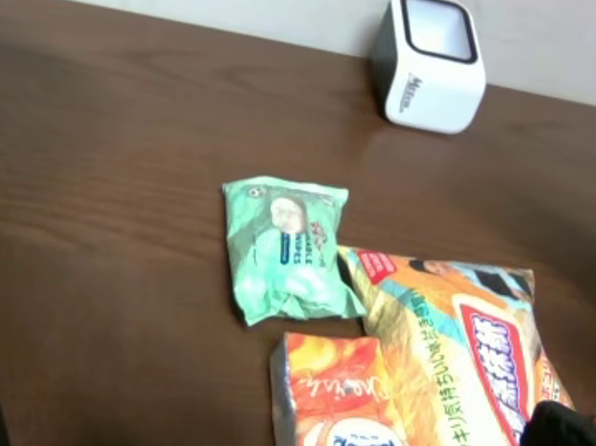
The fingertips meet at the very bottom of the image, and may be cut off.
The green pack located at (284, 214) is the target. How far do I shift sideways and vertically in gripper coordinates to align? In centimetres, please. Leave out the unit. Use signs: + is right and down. (+1.4, +5.3)
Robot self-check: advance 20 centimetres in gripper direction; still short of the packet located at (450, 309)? No
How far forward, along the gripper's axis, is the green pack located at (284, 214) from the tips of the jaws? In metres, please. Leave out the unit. 0.221
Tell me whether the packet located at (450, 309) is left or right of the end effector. right
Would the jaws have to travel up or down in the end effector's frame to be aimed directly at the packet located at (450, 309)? down
